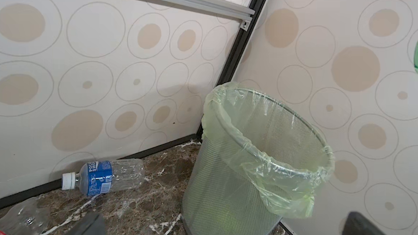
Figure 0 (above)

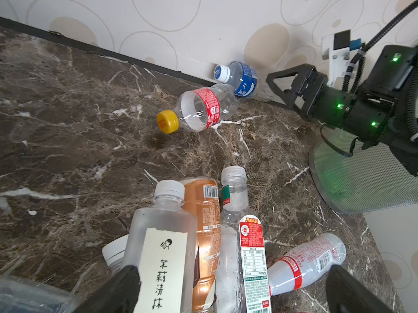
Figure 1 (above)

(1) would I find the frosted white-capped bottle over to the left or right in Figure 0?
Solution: Left
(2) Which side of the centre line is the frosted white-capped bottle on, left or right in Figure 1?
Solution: Right
